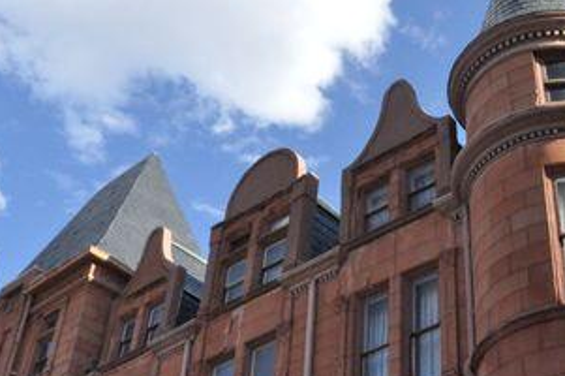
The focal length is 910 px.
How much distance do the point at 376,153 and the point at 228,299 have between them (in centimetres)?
510

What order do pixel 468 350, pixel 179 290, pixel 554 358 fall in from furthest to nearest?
1. pixel 179 290
2. pixel 468 350
3. pixel 554 358

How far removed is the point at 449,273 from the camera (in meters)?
15.4

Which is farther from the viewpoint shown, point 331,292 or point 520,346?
point 331,292

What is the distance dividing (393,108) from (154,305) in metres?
8.54

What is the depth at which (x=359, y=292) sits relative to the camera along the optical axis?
17070mm

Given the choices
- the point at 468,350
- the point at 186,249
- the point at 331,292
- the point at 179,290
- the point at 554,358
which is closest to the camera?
the point at 554,358

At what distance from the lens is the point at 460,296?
49.4 feet

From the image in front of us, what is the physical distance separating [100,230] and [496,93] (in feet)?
50.8

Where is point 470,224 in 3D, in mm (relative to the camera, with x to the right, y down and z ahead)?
(3168, 619, 15301)

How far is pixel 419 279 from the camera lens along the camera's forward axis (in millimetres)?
16350

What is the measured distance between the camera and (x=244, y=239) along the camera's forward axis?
72.0ft

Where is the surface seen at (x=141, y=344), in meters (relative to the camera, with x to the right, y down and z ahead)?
(-3.51, 3.91, 22.72)

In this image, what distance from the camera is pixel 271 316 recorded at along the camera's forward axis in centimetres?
1884

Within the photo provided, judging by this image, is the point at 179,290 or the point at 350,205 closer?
the point at 350,205

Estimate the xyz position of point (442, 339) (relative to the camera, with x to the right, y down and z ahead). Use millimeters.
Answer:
(2620, 2480, 14806)

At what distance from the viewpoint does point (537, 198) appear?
44.6 feet

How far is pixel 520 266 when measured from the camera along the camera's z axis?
13.1 metres

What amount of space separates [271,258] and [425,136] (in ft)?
15.9

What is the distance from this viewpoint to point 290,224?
20.2 meters

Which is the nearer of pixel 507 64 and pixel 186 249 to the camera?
pixel 507 64

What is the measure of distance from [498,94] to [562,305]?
15.1ft

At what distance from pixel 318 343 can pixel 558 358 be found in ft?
20.4
